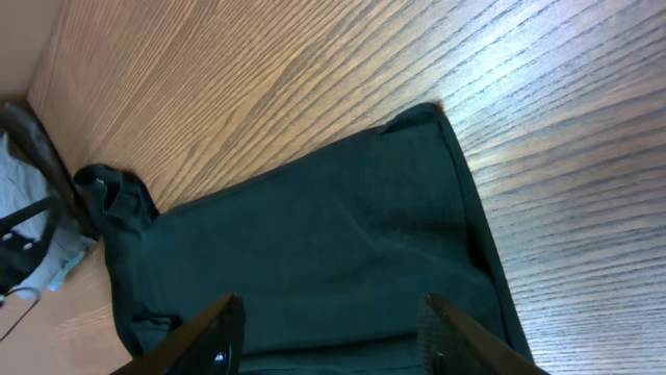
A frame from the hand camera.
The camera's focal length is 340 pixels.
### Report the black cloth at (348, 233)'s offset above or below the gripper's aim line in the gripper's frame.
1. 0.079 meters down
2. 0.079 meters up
1. 0.079 meters down

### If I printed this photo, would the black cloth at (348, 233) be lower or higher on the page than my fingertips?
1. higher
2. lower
1. higher

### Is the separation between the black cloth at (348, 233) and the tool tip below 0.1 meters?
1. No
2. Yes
1. No

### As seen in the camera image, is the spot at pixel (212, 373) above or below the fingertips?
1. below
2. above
1. below

